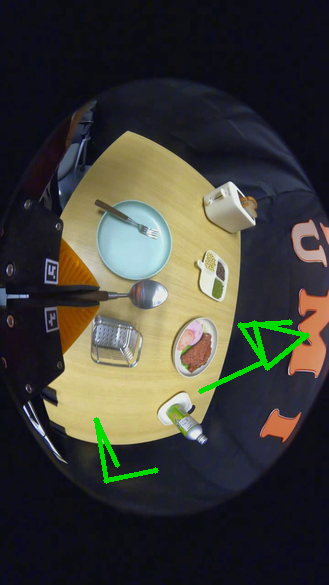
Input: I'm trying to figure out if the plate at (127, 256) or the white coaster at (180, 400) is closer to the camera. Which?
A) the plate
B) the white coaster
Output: A) the plate
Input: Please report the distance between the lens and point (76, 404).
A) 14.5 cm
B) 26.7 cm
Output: B) 26.7 cm
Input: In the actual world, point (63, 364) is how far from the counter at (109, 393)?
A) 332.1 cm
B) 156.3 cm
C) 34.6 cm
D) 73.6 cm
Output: C) 34.6 cm
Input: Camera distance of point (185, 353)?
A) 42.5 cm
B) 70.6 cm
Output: A) 42.5 cm
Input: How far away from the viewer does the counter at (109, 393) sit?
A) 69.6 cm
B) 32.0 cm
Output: B) 32.0 cm
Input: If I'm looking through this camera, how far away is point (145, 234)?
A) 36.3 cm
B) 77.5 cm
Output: A) 36.3 cm
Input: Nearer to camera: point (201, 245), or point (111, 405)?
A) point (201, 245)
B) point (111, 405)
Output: B) point (111, 405)
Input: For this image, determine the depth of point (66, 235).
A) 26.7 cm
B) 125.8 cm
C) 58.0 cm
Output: A) 26.7 cm
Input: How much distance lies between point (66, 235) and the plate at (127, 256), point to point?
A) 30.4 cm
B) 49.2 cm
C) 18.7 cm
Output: C) 18.7 cm
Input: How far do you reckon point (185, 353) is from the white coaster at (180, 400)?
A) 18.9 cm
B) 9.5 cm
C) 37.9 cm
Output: A) 18.9 cm
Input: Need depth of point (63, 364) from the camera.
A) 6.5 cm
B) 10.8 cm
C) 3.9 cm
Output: A) 6.5 cm
